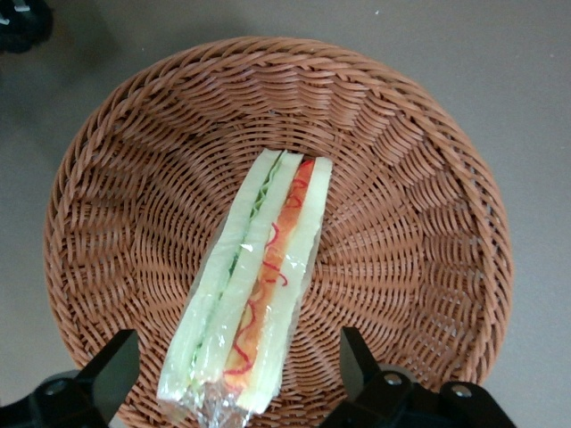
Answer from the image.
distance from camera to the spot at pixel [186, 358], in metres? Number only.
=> 0.148
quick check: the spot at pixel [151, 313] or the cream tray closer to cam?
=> Cream tray not visible.
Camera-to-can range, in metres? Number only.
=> No can visible.
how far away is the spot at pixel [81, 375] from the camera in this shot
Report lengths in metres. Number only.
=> 0.111
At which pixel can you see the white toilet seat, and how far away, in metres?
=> Not in frame.
